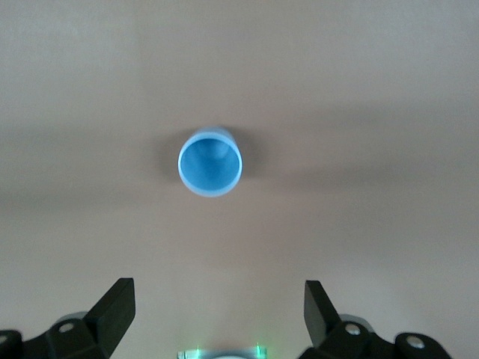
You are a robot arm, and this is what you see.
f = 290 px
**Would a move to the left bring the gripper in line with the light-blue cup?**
yes

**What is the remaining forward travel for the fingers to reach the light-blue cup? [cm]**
roughly 29.5 centimeters

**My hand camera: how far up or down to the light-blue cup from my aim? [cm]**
5.4 centimeters up

